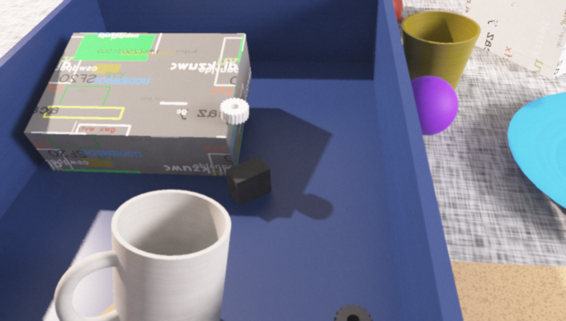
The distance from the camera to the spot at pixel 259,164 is forty-seven centimetres.
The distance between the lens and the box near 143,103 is forty-eight centimetres.
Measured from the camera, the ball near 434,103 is fifty-one centimetres away.
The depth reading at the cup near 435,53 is fifty-five centimetres.
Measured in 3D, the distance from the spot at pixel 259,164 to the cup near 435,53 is twenty-five centimetres.
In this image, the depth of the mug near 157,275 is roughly twenty-eight centimetres.
